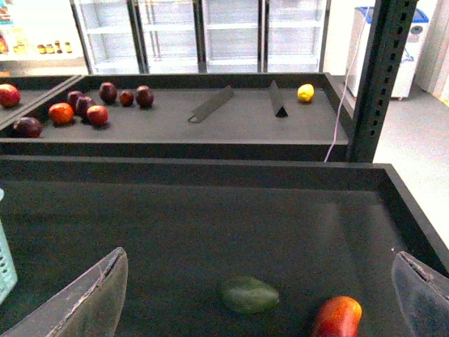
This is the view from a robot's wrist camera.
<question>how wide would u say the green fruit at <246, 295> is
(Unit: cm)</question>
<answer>5.6 cm</answer>
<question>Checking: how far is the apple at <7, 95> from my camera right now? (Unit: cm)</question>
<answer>138.3 cm</answer>
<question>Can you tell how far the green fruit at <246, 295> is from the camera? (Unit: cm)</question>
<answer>51.6 cm</answer>
